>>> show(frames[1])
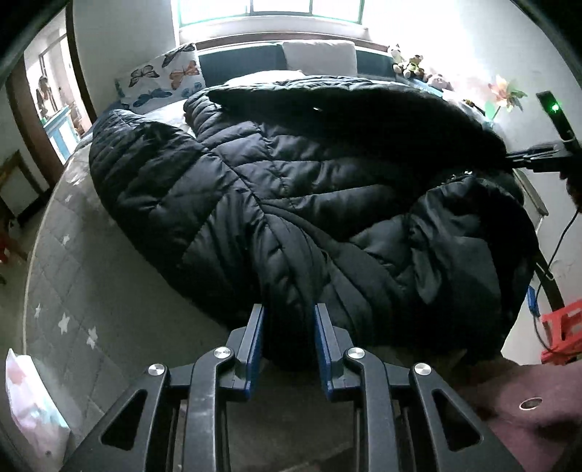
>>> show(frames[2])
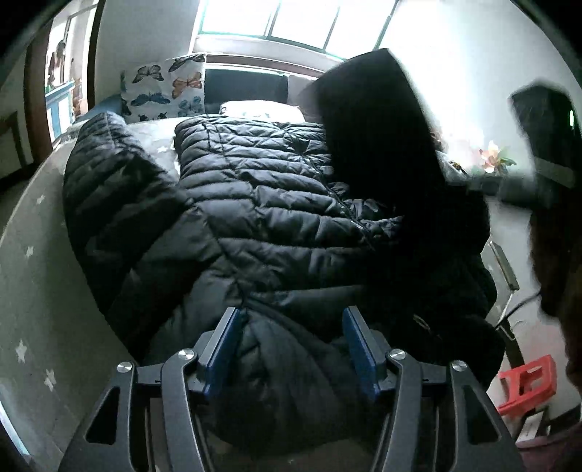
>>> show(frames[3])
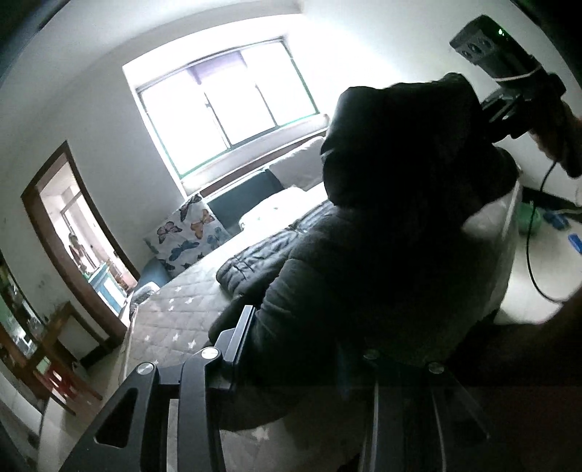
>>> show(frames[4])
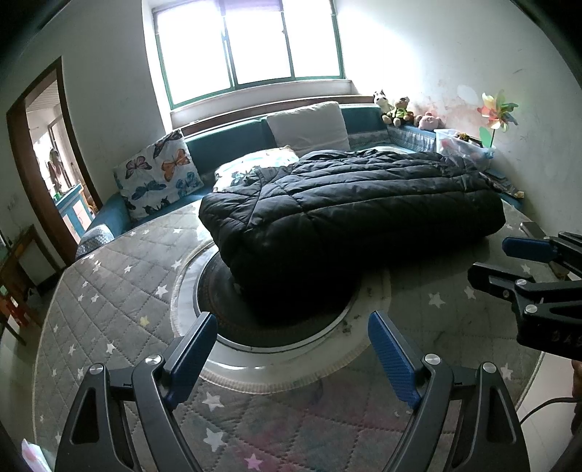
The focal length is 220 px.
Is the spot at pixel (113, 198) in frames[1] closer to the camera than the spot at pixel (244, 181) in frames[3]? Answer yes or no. Yes
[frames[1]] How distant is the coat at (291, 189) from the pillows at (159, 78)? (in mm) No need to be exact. About 1668 mm
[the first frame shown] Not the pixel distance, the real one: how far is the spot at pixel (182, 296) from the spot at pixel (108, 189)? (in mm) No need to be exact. About 133 mm
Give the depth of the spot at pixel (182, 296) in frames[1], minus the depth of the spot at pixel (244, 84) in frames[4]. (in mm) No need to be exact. -1782 mm
